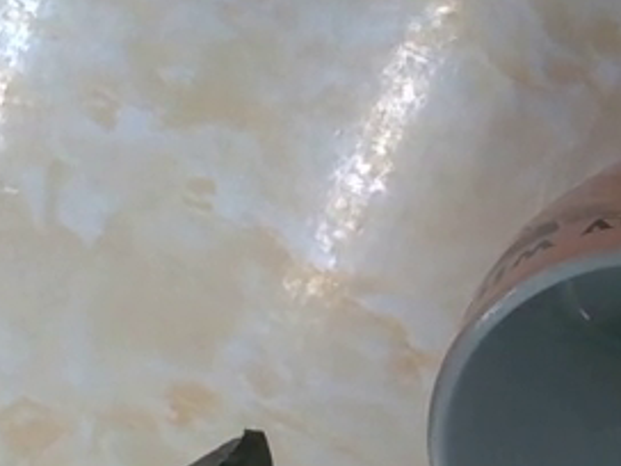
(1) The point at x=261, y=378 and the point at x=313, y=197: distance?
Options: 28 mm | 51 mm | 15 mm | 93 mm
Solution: 51 mm
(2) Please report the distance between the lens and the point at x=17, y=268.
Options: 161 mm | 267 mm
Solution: 267 mm
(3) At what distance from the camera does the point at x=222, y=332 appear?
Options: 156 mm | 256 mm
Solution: 256 mm
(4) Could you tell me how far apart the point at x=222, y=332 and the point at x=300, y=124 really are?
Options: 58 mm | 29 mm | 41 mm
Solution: 58 mm
